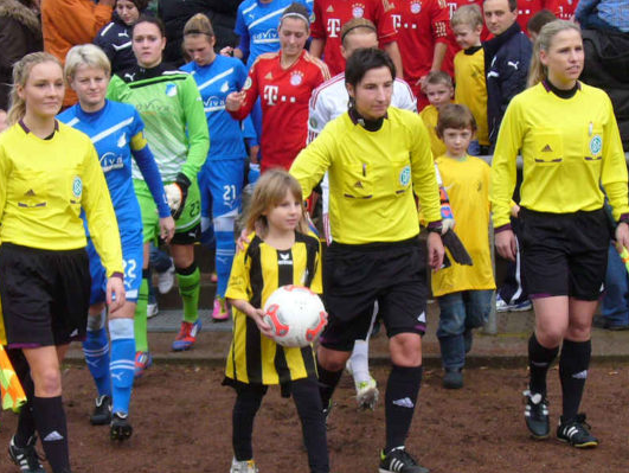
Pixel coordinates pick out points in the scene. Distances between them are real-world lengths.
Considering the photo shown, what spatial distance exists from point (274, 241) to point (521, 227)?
2.13 metres

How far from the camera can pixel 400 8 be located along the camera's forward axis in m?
19.7

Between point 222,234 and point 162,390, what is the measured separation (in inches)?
102

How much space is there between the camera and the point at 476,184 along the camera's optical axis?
15.1 metres

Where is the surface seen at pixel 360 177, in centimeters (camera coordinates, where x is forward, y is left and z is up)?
(1144, -23, 30)

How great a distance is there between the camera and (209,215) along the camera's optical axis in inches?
711

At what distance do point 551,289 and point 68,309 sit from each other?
101 inches

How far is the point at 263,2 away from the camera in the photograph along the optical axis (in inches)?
760

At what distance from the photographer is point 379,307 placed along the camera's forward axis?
38.7 ft

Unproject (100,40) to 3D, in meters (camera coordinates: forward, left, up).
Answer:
(19.22, 1.81, 1.65)

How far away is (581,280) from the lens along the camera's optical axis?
12.1 meters

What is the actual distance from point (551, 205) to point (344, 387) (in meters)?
3.30

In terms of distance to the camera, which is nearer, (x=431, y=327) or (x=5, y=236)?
(x=5, y=236)

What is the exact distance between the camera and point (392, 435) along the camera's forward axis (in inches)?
449

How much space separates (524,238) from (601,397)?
222 cm

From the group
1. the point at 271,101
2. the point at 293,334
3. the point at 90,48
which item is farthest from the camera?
the point at 271,101

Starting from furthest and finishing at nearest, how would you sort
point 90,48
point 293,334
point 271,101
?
point 271,101 > point 90,48 > point 293,334

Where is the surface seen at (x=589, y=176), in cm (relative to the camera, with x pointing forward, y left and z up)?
(1195, -144, 32)

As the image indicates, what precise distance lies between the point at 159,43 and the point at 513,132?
394 cm

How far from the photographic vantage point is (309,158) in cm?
1132

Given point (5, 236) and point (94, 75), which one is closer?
point (5, 236)

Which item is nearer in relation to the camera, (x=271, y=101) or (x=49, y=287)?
(x=49, y=287)

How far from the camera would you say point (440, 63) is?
19.4 m
